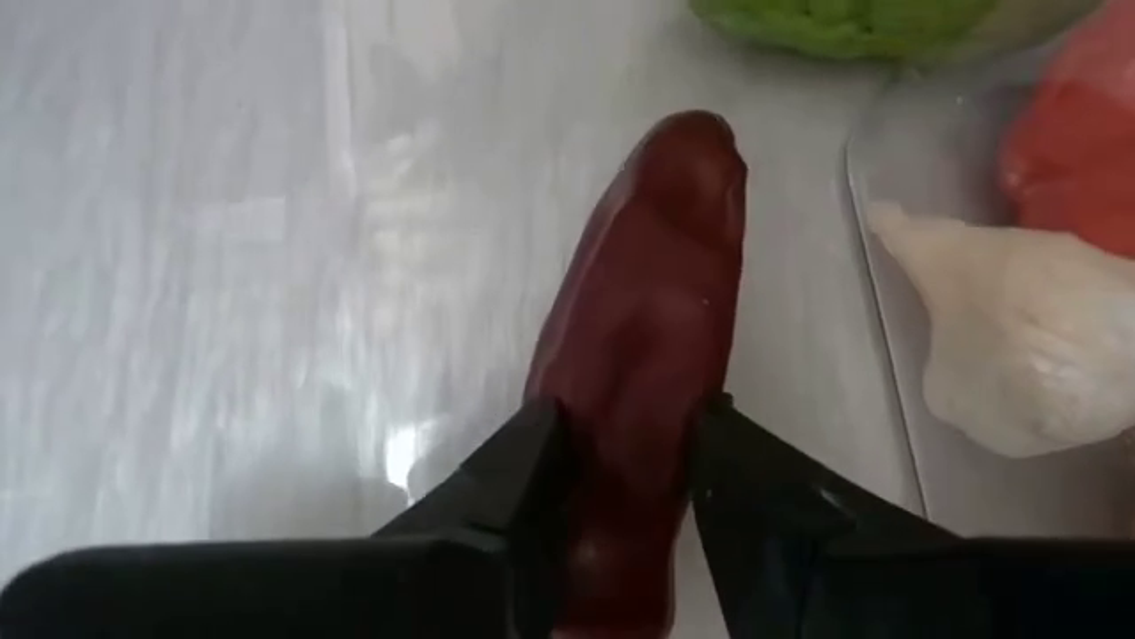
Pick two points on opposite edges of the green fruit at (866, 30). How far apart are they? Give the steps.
Actual size ≈ 6.5 cm
Edge pixels: (719, 30), (970, 30)
Size in pixels = 970 − 719 = 251 px
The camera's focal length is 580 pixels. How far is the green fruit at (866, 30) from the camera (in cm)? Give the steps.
Distance from the camera = focal length × actual size ÷ size in pixels = 580 × 6.5 ÷ 251 = 15.0 cm
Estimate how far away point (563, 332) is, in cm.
10.3
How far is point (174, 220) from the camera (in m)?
0.131
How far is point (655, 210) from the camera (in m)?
0.103
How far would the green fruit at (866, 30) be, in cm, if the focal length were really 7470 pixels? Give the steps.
Distance from the camera = focal length × actual size ÷ size in pixels = 7470 × 6.5 ÷ 251 = 193.4 cm
